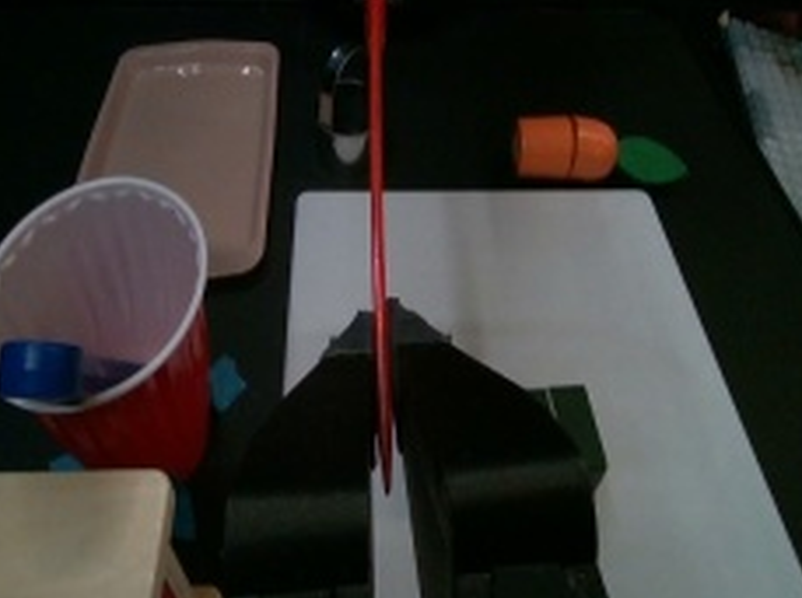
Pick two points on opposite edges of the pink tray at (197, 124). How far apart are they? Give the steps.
Real size ≈ 16.5 cm
Edges: (88, 146), (273, 163)
Apparent size = √((273 − 88)² + (163 − 146)²) = 186 px
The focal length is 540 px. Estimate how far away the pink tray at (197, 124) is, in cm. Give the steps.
Distance from the camera = focal length × real size ÷ apparent size = 540 × 16.5 ÷ 186 = 47.9 cm
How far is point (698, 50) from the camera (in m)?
0.557
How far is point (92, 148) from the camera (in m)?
0.469
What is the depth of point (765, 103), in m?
0.512
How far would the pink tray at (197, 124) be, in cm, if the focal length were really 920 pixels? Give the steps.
Distance from the camera = focal length × real size ÷ apparent size = 920 × 16.5 ÷ 186 = 81.6 cm
